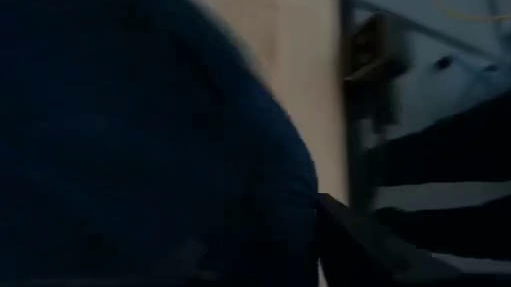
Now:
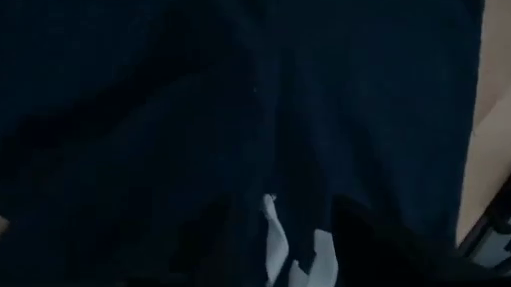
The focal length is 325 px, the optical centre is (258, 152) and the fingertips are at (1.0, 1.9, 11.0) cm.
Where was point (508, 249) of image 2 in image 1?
[375, 130]
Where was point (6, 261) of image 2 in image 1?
out of view
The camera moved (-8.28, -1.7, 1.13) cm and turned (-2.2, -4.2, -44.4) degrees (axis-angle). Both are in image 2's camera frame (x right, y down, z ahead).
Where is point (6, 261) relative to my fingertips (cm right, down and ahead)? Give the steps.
Match in image 1: out of view, so can't triangulate
Estimated depth ≈ 12.6 cm
Right of the camera = (x − centre x) × depth / focal length = (6 − 258) × 12.6 / 325 = -9.8 cm
Down from the camera = (y − centre y) × depth / focal length = (261 − 152) × 12.6 / 325 = 4.2 cm
Offset = (right, down, depth) − fingertips = (-9.8, 4.2, 12.6) − (1.0, 1.9, 11.0) = (-10.8, 2.3, 1.6) cm
Is that point where the fingertips would close? no
